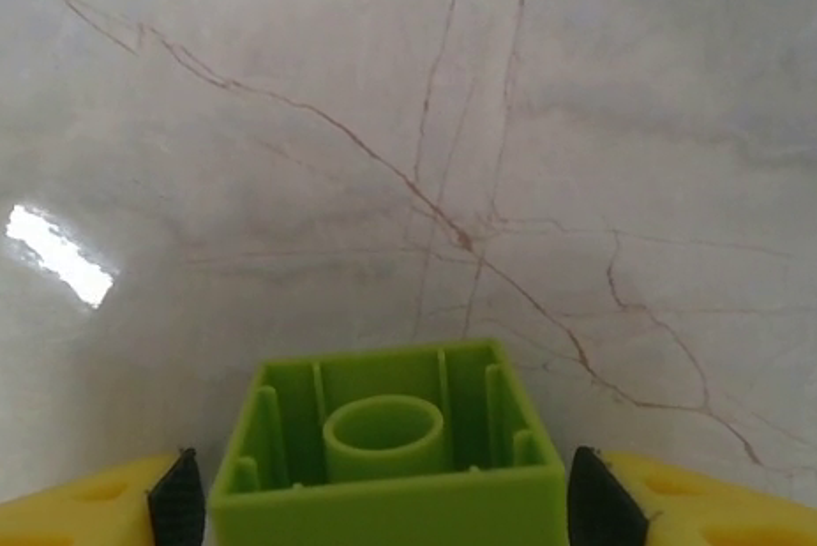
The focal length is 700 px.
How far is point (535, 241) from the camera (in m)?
0.087
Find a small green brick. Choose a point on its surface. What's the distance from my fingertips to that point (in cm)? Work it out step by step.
Where the fingertips would meet: at (384, 488), depth ≈ 9.3 cm
Small green brick: at (387, 502), depth ≈ 6.0 cm
Ahead = object depth - fingertip depth = 6.0 - 9.3 = -3.3 cm
Right of the fingertips ≈ 0.0 cm
Down from the fingertips ≈ -1.1 cm
Straight-line distance = √(ahead² + right² + down²) = √((-3.3)² + 0.0² + (-1.1)²) = 3.5 cm
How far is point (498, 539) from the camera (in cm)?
6.0
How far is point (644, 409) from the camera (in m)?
0.092
